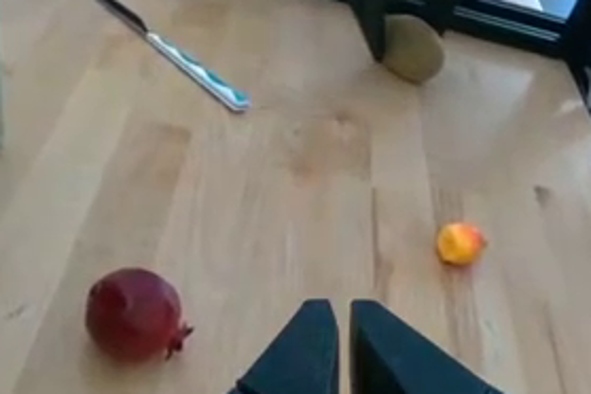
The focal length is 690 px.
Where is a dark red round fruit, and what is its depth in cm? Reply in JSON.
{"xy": [134, 316], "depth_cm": 34.1}
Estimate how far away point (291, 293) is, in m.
0.42
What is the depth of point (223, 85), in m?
0.56
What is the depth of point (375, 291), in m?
0.44
